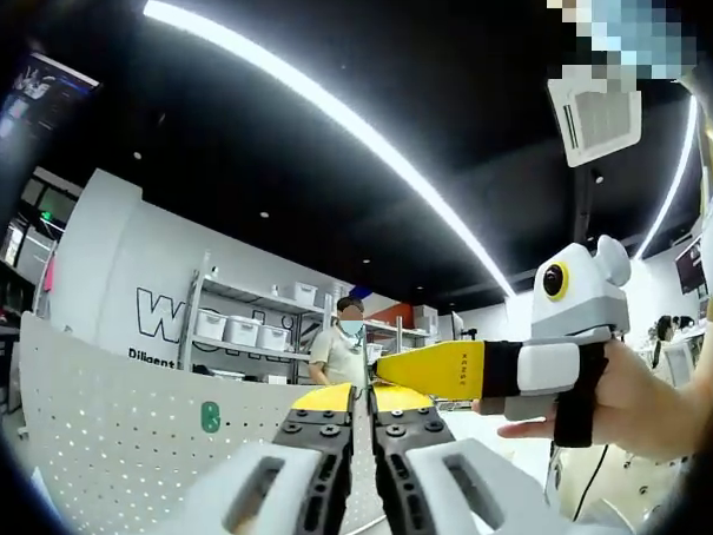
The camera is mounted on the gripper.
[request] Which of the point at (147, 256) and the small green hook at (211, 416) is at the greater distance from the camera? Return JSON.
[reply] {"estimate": "point at (147, 256)"}
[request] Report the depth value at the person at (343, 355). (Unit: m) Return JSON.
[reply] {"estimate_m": 1.67}
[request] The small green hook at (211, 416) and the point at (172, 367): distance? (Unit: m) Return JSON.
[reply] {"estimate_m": 2.56}
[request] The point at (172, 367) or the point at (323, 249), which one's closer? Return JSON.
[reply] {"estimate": "point at (172, 367)"}
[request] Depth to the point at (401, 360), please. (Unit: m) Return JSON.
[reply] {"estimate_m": 0.10}
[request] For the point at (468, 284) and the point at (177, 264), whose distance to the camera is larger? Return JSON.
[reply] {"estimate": "point at (468, 284)"}
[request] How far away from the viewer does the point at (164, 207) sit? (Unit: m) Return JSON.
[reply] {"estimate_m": 2.24}
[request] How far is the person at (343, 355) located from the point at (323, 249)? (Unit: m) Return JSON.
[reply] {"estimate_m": 1.83}
